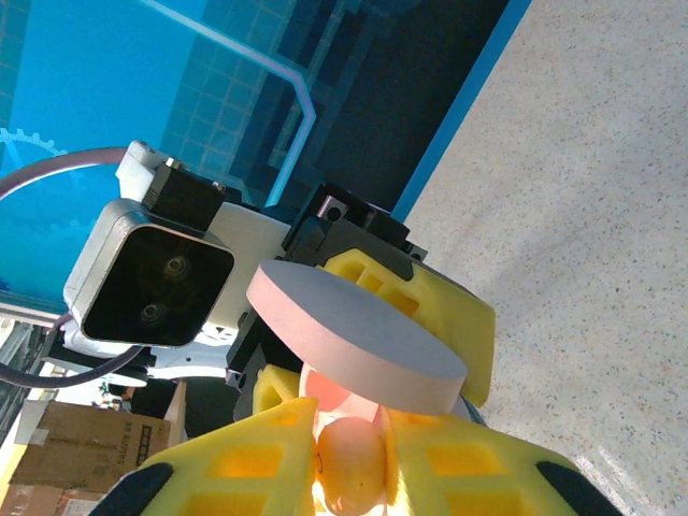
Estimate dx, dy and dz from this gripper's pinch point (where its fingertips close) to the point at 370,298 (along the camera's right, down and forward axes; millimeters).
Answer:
(5, -25, 14)

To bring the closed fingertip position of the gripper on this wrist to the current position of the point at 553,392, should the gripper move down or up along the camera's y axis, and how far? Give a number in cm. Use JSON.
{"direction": "down", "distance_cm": 9.0}

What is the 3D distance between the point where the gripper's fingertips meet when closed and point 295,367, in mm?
69

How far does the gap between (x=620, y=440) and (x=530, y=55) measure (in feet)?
1.620

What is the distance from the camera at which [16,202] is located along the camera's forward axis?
65.4cm

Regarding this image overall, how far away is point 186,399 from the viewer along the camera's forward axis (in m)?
2.078

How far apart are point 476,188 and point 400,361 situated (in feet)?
1.829

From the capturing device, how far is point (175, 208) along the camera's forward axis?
0.458 feet

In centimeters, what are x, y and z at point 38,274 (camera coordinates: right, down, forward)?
(-52.8, 2.1, 71.5)

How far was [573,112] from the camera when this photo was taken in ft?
1.576

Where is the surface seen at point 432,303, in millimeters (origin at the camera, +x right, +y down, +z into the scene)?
(24, 11, 115)

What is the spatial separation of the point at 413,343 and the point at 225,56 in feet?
2.148

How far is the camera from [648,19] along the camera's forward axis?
43.1cm

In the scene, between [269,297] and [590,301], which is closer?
[269,297]

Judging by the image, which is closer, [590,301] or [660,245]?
[660,245]

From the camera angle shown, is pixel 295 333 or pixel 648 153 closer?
pixel 295 333

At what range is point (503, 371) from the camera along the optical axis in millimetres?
456

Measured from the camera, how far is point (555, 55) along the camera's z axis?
53.4 cm

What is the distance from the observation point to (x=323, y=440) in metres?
0.088

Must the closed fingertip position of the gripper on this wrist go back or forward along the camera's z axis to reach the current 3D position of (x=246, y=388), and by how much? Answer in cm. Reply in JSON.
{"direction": "forward", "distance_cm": 6.6}

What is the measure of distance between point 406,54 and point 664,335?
0.551m

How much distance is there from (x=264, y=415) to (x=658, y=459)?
1.177ft

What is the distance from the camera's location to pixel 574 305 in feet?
1.336

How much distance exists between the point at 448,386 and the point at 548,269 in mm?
419

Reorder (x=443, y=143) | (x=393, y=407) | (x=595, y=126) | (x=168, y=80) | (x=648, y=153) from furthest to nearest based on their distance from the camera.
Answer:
(x=443, y=143)
(x=168, y=80)
(x=595, y=126)
(x=648, y=153)
(x=393, y=407)

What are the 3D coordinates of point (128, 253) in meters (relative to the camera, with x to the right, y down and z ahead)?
(-0.065, -0.003, 0.125)

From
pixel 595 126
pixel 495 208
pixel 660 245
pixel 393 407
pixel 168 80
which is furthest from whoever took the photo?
pixel 168 80
